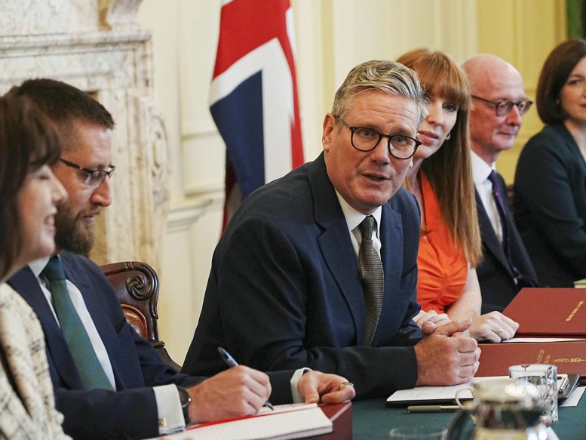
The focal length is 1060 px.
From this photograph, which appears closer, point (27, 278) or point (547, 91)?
point (27, 278)

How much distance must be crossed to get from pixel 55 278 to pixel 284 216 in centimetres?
56

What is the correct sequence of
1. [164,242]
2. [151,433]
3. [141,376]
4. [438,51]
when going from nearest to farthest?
[151,433] → [141,376] → [438,51] → [164,242]

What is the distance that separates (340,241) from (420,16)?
424cm

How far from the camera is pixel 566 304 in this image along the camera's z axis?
3.00m

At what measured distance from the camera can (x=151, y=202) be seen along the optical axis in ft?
13.7

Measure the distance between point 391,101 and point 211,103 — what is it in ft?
6.21

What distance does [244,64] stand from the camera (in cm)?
436

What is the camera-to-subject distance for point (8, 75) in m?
3.59

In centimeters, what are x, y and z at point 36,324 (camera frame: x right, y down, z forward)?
(-44, 18, 184)

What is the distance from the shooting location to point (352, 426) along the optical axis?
200 cm

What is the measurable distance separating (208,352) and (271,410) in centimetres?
52

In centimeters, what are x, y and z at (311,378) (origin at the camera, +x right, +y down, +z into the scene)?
(4, 32, 215)

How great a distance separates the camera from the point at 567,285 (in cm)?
441

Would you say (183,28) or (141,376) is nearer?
(141,376)

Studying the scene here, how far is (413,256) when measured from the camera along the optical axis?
9.04 ft

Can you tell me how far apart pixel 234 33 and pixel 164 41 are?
370 mm

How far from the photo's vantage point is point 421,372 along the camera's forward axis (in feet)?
7.42

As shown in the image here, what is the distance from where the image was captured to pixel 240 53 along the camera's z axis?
4.36m

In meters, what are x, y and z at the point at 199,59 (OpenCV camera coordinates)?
(-0.42, -0.72, 4.76)

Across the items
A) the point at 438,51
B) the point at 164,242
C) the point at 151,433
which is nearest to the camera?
the point at 151,433

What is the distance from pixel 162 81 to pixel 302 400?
105 inches

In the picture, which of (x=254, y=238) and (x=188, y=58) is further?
(x=188, y=58)
